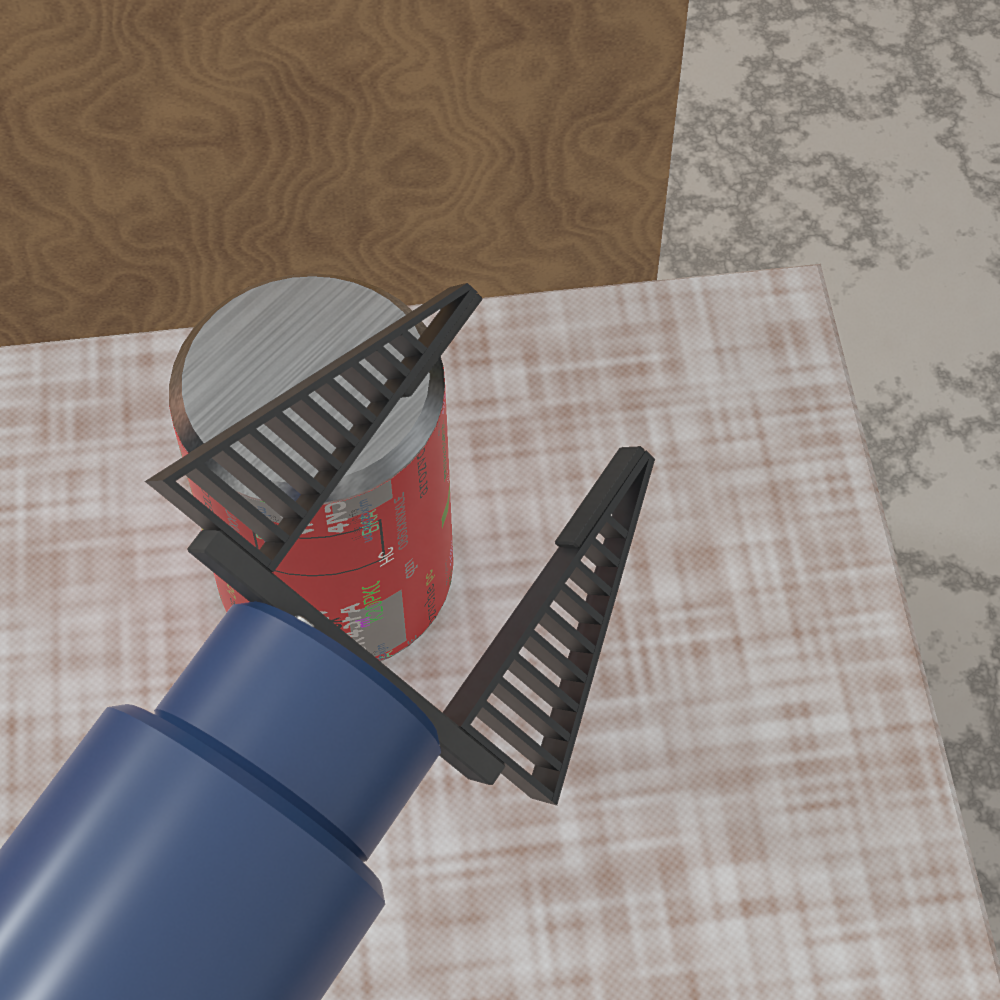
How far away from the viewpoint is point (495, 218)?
3.446ft

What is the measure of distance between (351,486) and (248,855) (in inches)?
5.71

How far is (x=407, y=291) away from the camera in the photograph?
1.10 m

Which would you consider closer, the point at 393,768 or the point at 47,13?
the point at 393,768

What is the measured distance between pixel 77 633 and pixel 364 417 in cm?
21.3

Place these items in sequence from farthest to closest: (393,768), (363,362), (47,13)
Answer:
(47,13), (363,362), (393,768)

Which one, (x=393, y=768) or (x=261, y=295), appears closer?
(x=393, y=768)

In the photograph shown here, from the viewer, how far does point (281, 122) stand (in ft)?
3.16

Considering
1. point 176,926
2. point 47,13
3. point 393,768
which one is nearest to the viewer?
point 176,926

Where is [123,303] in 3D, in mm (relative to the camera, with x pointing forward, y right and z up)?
(1074, -207, 108)

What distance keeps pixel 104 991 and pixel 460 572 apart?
0.861 ft

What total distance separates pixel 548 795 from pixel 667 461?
211mm

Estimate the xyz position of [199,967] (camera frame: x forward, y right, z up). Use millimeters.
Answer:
(376, -58, -90)

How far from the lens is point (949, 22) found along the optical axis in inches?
61.56

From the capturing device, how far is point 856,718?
1.936ft

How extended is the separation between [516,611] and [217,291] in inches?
25.90

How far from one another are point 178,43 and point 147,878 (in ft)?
2.00

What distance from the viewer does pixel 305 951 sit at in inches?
15.33

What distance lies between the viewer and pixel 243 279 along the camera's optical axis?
1.07 m

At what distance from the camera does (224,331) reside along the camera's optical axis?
52.8 cm

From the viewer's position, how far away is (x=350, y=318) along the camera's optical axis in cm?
53.0

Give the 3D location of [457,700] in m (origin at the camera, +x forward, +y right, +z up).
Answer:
(0.445, -0.010, -0.046)

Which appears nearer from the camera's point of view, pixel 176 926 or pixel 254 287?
pixel 176 926
